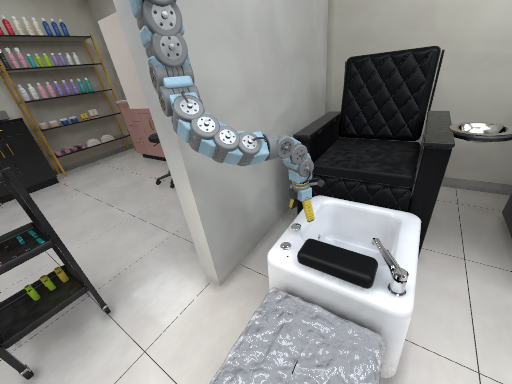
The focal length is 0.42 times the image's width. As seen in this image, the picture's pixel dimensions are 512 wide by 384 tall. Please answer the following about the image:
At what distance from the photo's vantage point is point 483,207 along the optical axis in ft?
5.32

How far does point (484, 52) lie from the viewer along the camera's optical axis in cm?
145.5

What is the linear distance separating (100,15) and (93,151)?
2.03 metres

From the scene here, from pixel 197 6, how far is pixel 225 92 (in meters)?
0.32

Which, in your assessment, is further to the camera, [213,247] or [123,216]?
[123,216]

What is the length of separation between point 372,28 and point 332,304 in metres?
1.96

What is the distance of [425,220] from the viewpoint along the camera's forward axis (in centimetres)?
112.1

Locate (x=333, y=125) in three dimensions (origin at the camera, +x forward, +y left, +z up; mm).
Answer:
(1573, -539, 463)

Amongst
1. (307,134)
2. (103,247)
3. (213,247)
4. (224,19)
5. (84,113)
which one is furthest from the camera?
(84,113)

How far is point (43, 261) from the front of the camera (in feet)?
5.53

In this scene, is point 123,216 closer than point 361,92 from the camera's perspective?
No

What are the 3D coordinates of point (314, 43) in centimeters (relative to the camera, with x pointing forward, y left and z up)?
(171.5, -44.4, 112.7)

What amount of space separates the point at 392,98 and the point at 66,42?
4.36 meters

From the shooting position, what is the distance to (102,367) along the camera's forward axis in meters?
1.00

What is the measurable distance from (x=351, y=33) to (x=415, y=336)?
204.7 cm

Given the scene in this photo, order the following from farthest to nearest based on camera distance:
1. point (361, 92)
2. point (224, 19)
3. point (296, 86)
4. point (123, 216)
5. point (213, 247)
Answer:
point (123, 216) → point (296, 86) → point (361, 92) → point (213, 247) → point (224, 19)

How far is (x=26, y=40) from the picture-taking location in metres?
2.93

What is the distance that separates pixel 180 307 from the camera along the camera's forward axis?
1212 mm

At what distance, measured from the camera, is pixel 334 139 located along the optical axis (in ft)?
5.42

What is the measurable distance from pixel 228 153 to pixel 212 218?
554mm

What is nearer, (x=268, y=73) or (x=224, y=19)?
(x=224, y=19)

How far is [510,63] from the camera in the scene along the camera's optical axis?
141.7 centimetres

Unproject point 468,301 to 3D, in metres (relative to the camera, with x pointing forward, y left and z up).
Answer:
(1.057, -0.994, -0.512)
